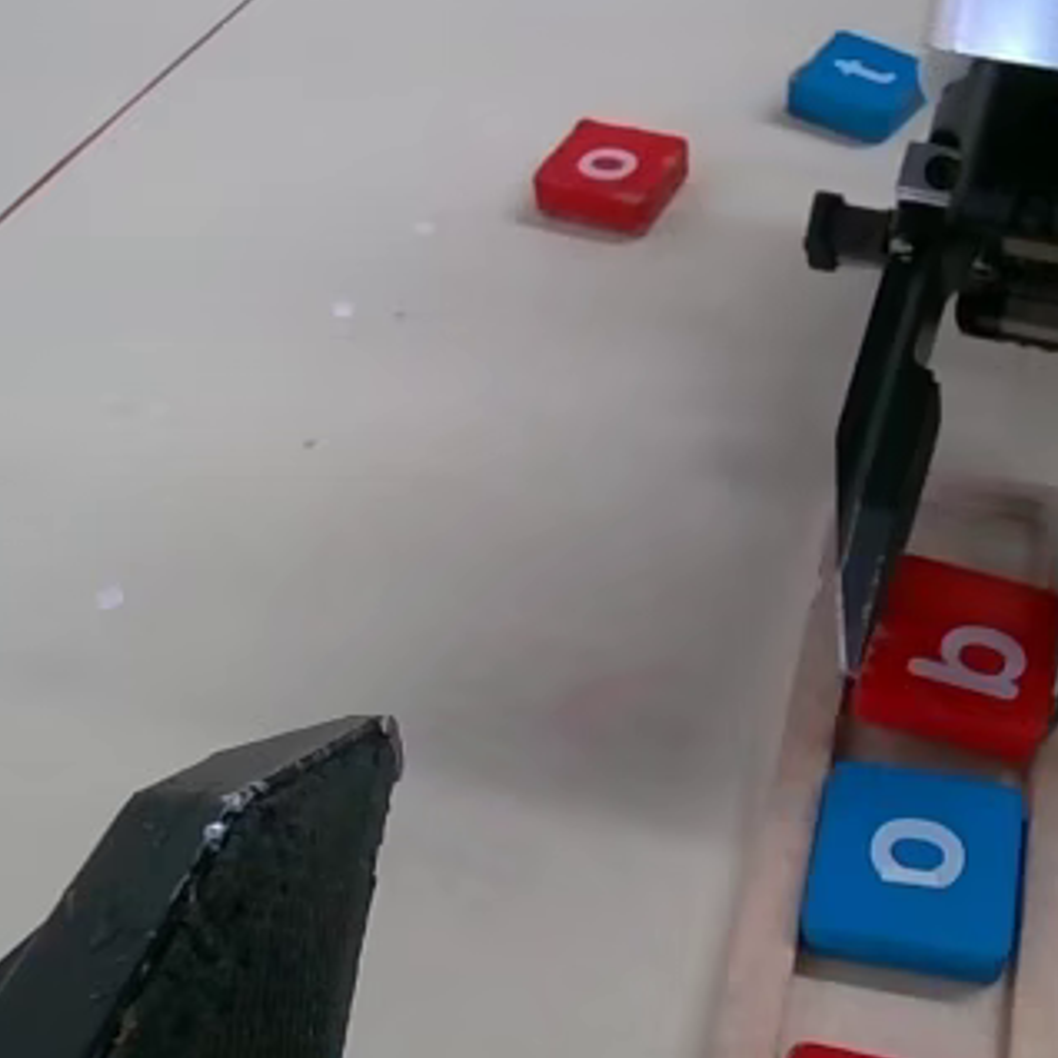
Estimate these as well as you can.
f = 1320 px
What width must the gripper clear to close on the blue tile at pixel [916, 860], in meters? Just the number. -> 0.031
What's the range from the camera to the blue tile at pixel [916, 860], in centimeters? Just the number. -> 19.9
